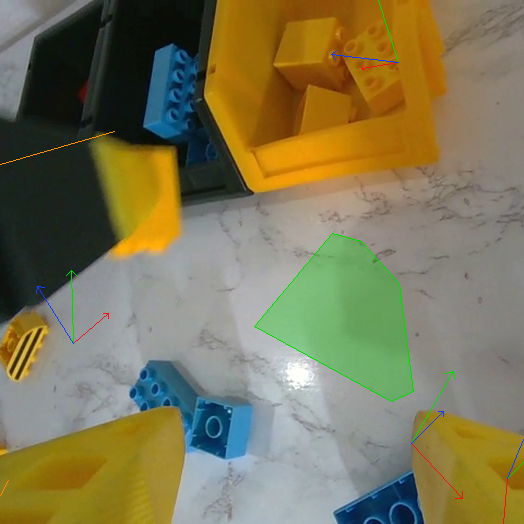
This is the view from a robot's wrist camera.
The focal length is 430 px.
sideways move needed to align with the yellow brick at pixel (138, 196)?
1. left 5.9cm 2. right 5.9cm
1
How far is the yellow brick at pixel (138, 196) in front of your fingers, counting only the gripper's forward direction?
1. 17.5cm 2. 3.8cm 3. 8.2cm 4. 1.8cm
3
